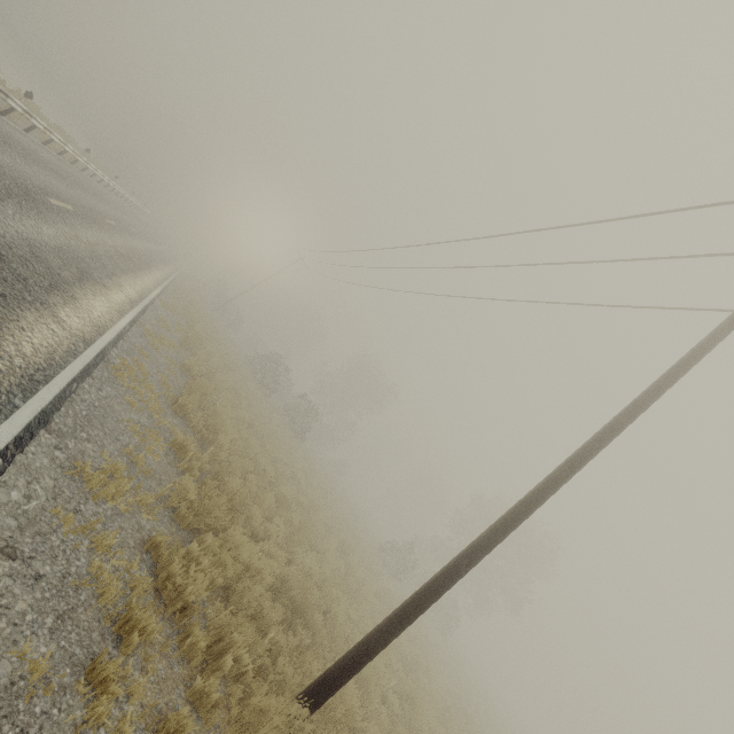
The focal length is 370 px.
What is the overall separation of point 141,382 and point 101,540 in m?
5.03

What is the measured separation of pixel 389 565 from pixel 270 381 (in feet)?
55.8

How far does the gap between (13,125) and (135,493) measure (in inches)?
645

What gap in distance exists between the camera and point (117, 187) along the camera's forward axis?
28156mm

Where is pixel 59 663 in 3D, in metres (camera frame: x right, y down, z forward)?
(-2.46, 2.37, 2.94)

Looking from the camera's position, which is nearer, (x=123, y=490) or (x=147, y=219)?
(x=123, y=490)

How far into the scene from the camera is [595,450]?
5.84 metres

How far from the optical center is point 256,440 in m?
15.3

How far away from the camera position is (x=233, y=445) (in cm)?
1222

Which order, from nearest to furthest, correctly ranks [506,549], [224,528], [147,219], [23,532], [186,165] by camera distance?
1. [23,532]
2. [224,528]
3. [506,549]
4. [147,219]
5. [186,165]

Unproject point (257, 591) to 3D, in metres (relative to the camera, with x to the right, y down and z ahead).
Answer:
(-1.79, 3.66, 6.00)

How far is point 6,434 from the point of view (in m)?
3.76

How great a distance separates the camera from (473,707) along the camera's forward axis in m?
19.0

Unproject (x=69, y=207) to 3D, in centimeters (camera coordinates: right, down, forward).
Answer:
(-991, -533, 1223)

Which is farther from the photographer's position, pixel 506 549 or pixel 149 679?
pixel 506 549

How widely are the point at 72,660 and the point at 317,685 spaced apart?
3.14m

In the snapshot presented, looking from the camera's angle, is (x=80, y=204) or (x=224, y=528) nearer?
(x=224, y=528)

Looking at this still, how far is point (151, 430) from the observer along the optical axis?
280 inches

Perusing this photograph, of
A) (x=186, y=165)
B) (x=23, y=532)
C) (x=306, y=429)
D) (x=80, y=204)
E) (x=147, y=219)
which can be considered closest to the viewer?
(x=23, y=532)

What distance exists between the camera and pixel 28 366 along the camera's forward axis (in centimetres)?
477

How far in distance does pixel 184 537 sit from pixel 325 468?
30490 mm

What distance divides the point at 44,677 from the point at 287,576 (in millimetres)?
6114
